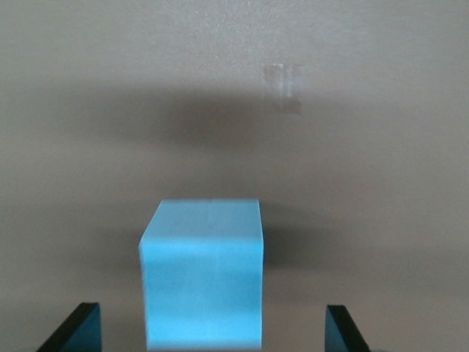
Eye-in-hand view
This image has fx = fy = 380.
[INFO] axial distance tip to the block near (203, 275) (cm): 3.2
